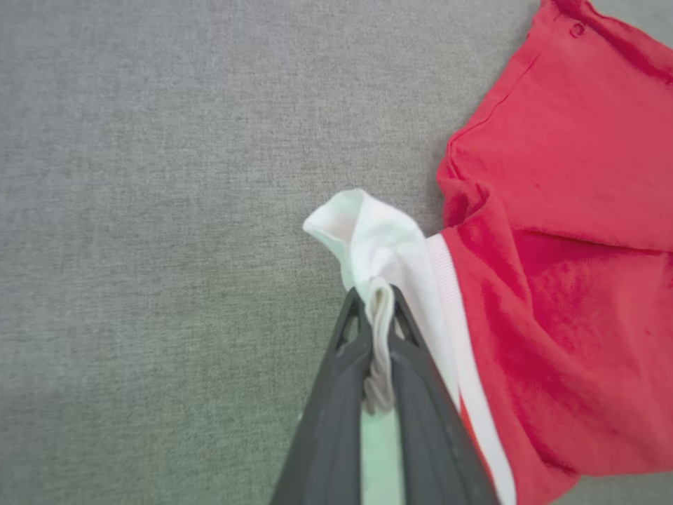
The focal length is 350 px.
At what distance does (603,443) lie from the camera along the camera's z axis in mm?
120

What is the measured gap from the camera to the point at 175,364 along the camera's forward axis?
134 millimetres

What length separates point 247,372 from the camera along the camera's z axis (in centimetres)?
13.3

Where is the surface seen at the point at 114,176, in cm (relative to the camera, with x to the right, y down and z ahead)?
(-9.5, -3.3, 15.7)

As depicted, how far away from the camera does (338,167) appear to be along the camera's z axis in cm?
16.0

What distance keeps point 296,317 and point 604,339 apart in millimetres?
128

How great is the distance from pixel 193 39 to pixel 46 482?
0.205m

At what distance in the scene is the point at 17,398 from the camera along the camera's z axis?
5.07 inches

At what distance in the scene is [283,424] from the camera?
5.07 inches

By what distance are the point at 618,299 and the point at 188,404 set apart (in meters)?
0.177

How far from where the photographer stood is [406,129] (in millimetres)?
168

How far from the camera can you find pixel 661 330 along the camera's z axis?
14.1 centimetres

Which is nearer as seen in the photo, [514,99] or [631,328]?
[631,328]

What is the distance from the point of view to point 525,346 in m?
0.126

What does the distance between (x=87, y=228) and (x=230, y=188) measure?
2.26 inches

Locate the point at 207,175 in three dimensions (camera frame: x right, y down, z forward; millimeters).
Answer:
(-56, -34, 158)

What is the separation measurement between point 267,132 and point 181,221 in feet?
0.186

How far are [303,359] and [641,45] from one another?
28.2 centimetres

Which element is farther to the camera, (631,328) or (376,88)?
(376,88)

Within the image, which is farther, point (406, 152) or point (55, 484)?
point (406, 152)

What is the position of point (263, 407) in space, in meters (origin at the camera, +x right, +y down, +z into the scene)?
(-0.026, 0.056, 0.130)
